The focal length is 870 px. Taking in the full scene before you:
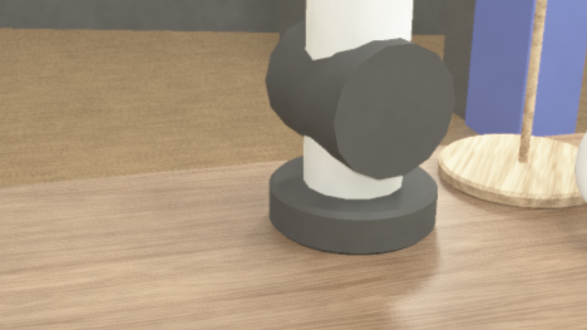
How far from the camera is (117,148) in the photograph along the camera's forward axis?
2717 mm

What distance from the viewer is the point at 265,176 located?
30.94 inches

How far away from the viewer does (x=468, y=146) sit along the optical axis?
82.3cm

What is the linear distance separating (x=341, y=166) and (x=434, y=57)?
0.104 metres

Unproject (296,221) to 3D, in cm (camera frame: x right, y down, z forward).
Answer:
(0.2, 4.2, 65.3)

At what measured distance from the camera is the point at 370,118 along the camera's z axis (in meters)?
0.613

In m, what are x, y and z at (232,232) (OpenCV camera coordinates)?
(-0.048, 0.053, 0.681)

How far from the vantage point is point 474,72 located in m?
2.854

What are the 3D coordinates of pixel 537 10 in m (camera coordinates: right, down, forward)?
(0.202, -0.128, 0.735)

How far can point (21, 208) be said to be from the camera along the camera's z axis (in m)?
0.715

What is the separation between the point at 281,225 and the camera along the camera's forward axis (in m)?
0.669

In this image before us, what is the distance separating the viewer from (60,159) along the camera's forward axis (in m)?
2.624

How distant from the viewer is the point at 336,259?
0.644 m
